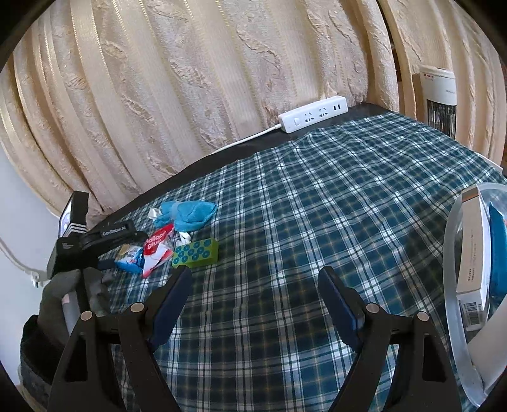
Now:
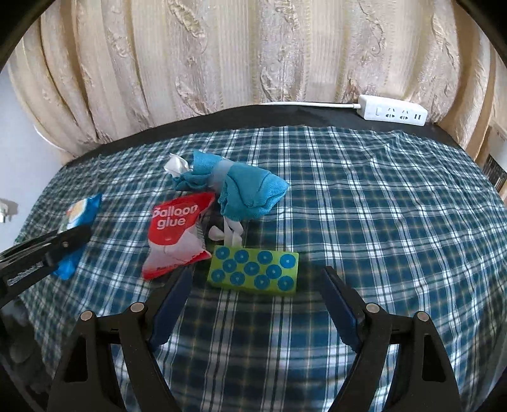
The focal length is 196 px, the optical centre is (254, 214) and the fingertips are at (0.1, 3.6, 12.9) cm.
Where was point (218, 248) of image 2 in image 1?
[176, 248]
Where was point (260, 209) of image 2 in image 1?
[196, 222]
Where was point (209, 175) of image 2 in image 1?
[169, 212]
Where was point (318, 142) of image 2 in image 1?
[245, 169]
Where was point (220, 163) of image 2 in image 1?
[173, 204]
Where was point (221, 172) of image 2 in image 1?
[174, 209]
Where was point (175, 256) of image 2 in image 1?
[155, 258]
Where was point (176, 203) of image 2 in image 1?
[156, 234]
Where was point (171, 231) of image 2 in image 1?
[154, 247]
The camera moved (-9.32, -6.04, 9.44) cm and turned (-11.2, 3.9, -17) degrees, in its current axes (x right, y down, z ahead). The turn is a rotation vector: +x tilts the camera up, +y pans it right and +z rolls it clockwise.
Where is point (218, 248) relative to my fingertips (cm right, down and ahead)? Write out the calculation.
In image 1: (176, 248)
Lens distortion: small
With the camera's turn undone = (176, 248) rotated by (11.2, -3.9, 17) degrees = (159, 183)
Shift in y = 183 - 248 = -65 px
Pixels from centre = 183 - 214 = -31 px
Depth = (focal length × move down - pixels from centre × move ahead) / shift = (196 × (-6.04) - (-31) × 9.44) / (-65) = (-1183.84 - (-292.64)) / (-65) = -891.2 / (-65) = 13.7 cm
Right of the camera = (x - centre x) × depth / focal length = (218 - 254) × 13.7 / 196 = -2.5 cm
Down from the camera = (y - centre y) × depth / focal length = (248 - 214) × 13.7 / 196 = 2.4 cm
From the fingertips = (right, down, depth) - fingertips = (-2.5, 2.4, 13.7) - (0.1, 3.6, 12.9) = (-2.6, -1.2, 0.8) cm
Between the fingers? maybe
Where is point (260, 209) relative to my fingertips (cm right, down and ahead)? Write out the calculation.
In image 1: (196, 222)
Lens distortion: small
With the camera's turn undone = (196, 222) rotated by (11.2, -3.9, 17) degrees = (186, 163)
Shift in x = 186 - 260 = -74 px
Pixels from centre = 186 - 254 = -68 px
Depth = (focal length × move right - pixels from centre × move ahead) / shift = (196 × (-9.32) - (-68) × 9.44) / (-74) = (-1826.72 - (-641.92)) / (-74) = -1184.8 / (-74) = 16.0 cm
Right of the camera = (x - centre x) × depth / focal length = (260 - 254) × 16.0 / 196 = 0.5 cm
Down from the camera = (y - centre y) × depth / focal length = (209 - 214) × 16.0 / 196 = -0.4 cm
From the fingertips = (right, down, depth) - fingertips = (0.5, -0.4, 16.0) - (0.1, 3.6, 12.9) = (0.4, -4.0, 3.1) cm
Between the fingers? no
